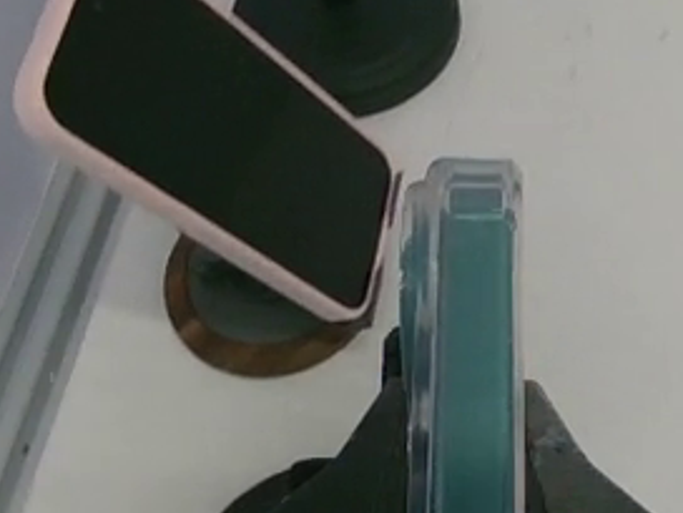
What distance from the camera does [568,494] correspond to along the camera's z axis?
0.10m

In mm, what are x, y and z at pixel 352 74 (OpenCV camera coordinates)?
(6, -83, 456)

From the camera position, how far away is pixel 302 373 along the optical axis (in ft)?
1.34

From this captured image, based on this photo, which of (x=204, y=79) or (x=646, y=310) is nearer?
(x=204, y=79)

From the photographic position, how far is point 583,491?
0.316 feet

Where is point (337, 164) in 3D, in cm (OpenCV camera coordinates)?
(0.0, -3.4, 37.2)

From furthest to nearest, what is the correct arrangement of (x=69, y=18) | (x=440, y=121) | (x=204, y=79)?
(x=440, y=121) > (x=204, y=79) > (x=69, y=18)

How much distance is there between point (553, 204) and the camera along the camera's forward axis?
1.391 ft

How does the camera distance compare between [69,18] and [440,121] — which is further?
[440,121]

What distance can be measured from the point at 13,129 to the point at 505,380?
0.45m

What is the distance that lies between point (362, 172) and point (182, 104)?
0.288ft

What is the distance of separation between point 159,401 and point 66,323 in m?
0.07

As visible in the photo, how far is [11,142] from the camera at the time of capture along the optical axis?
1.646 ft

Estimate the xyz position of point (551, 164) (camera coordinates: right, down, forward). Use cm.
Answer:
(9.4, -4.1, 43.3)

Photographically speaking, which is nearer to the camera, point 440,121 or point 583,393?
point 583,393

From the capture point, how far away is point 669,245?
0.40 metres

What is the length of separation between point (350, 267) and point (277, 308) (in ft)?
0.17

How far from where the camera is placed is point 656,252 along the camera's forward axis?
40.3 cm

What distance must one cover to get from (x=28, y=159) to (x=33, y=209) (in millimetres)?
25

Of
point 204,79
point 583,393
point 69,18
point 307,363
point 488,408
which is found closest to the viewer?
point 488,408

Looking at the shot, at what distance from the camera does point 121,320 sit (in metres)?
0.44

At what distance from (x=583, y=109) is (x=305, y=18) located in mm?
138

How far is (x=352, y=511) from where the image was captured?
0.09m
